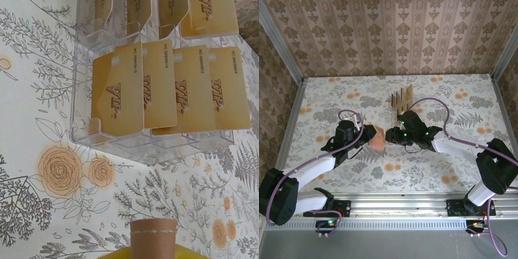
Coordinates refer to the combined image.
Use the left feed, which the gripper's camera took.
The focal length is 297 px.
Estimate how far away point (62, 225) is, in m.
0.223
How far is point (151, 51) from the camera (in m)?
0.269
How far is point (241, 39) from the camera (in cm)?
69.8
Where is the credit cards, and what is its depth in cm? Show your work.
Location: (166, 93)
Edges: (142, 84), (174, 83)
Size in pixels = sqrt((174 - 142)**2 + (84 - 83)**2) = 32 px
Actual size ~ 2.7 cm
Distance from the camera = focal length * actual size / size in pixels = 297 * 2.7 / 32 = 25.1 cm
